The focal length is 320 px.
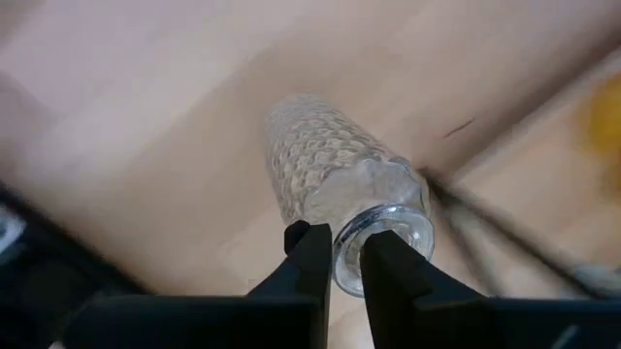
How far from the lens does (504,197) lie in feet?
0.78

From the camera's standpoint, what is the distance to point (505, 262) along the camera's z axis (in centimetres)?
26.4

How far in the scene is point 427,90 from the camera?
24.5 cm

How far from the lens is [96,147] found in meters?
0.22

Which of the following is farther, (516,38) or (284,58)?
(516,38)

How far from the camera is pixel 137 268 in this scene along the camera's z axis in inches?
10.12

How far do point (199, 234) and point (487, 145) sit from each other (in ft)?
0.84

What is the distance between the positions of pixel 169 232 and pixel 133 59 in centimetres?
13.0

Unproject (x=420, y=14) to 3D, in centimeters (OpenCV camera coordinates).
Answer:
(7.7, -11.7, 22.3)

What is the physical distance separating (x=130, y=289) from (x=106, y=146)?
0.11 m

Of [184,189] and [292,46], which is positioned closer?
[292,46]

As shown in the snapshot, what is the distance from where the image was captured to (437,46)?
233 millimetres

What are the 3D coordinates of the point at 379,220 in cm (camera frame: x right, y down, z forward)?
(2.0, 1.3, 9.5)

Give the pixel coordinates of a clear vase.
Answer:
[342, 198]

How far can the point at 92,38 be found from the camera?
0.637 ft

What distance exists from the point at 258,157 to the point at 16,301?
0.17 meters

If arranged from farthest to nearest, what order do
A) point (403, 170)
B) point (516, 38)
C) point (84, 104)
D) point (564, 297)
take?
point (564, 297), point (516, 38), point (84, 104), point (403, 170)

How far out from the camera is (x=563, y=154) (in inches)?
9.19
